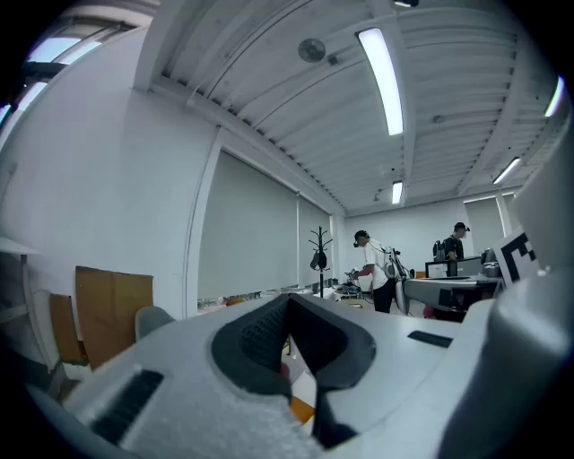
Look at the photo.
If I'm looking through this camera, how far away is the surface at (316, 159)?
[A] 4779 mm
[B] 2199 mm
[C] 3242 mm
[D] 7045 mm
B
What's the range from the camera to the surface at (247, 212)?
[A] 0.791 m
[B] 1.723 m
B
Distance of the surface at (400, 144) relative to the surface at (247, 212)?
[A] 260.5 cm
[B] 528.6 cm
A
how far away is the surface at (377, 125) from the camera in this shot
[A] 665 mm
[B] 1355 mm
B
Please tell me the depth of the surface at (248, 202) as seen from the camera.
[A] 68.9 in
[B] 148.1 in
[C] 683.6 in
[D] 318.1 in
A
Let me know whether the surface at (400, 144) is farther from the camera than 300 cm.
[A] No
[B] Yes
A
